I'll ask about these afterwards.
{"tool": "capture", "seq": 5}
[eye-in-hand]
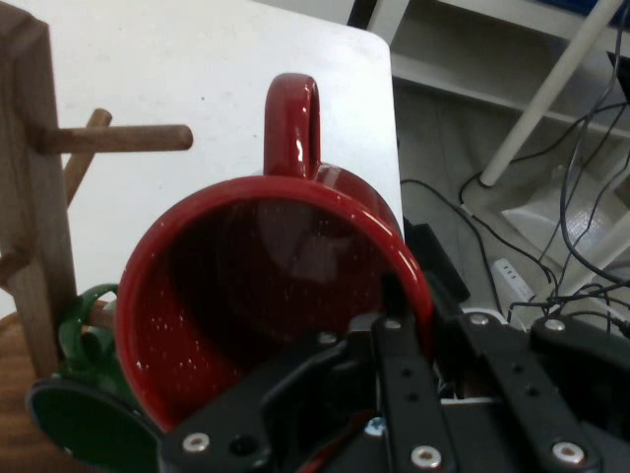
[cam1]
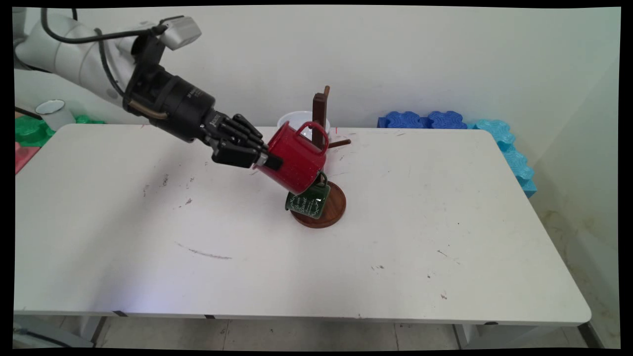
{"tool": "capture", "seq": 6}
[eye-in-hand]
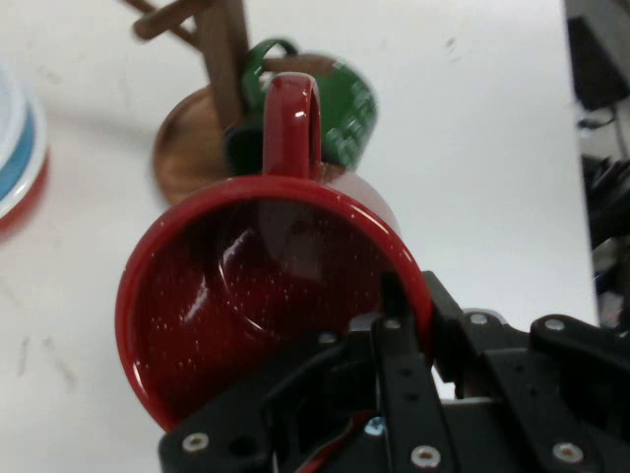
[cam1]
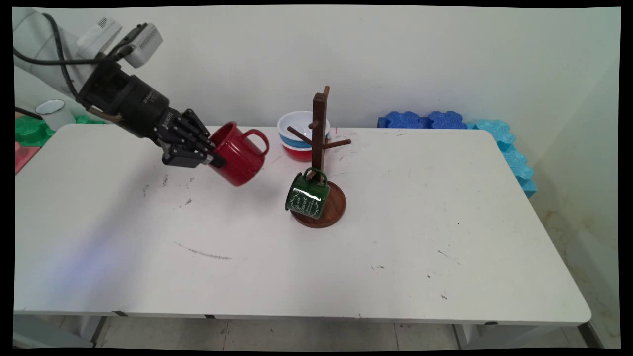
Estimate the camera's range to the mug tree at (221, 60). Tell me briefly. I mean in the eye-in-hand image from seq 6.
It's 31.2 centimeters away.
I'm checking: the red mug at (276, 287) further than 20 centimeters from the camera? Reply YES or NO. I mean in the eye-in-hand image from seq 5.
YES
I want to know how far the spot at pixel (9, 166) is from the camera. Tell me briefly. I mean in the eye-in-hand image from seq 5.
21.2 centimeters or so.
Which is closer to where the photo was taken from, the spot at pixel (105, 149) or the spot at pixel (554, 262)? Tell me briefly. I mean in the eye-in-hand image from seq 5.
the spot at pixel (105, 149)
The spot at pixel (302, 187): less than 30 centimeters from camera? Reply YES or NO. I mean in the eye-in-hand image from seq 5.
YES
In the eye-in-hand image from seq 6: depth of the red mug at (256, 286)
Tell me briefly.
The camera is 24.1 centimeters from the red mug at (256, 286).
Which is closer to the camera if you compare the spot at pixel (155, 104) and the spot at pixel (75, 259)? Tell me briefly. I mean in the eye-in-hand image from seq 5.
The spot at pixel (75, 259), by the look of it.
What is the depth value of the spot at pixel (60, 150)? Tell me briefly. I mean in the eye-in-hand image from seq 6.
Roughly 47.1 centimeters from the viewpoint.
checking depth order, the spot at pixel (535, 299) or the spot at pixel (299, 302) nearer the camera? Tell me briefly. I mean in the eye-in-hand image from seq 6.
I'd say the spot at pixel (299, 302).
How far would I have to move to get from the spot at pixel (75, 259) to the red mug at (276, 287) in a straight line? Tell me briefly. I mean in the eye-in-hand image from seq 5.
About 29.6 centimeters apart.
